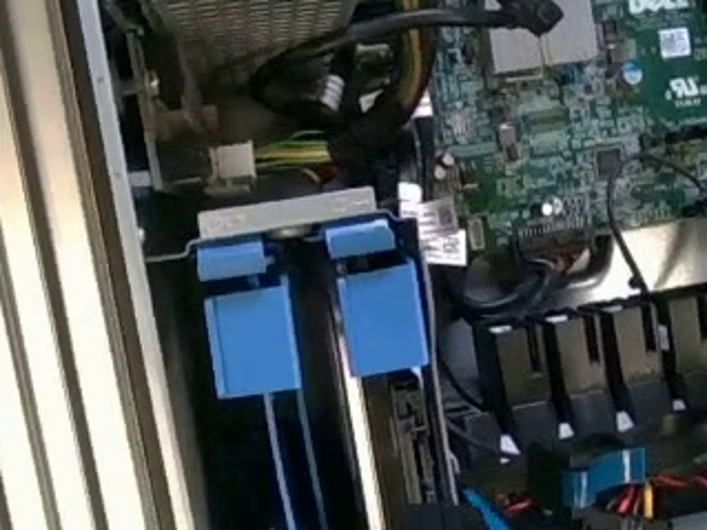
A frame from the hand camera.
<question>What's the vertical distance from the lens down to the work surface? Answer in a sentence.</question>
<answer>The lens's height over the work surface is 38.0 cm.</answer>
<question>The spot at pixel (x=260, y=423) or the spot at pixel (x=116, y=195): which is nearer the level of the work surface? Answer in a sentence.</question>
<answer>Of the spot at pixel (x=260, y=423) and the spot at pixel (x=116, y=195), the spot at pixel (x=260, y=423) is lower.</answer>
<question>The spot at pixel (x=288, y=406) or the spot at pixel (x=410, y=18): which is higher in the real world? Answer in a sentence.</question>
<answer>Of the spot at pixel (x=288, y=406) and the spot at pixel (x=410, y=18), the spot at pixel (x=288, y=406) is higher.</answer>
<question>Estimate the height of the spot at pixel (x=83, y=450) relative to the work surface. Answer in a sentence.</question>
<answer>The spot at pixel (x=83, y=450) is 0.0 cm above the work surface.</answer>
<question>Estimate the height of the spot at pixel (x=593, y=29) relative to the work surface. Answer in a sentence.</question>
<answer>Relative to the work surface, the height of the spot at pixel (x=593, y=29) is 2.7 cm.</answer>
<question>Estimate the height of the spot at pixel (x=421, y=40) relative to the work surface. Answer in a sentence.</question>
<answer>Measured up from the work surface, the spot at pixel (x=421, y=40) is at 9.5 cm.</answer>
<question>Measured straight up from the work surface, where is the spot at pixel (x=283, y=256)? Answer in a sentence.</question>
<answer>Relative to the work surface, the height of the spot at pixel (x=283, y=256) is 14.2 cm.</answer>
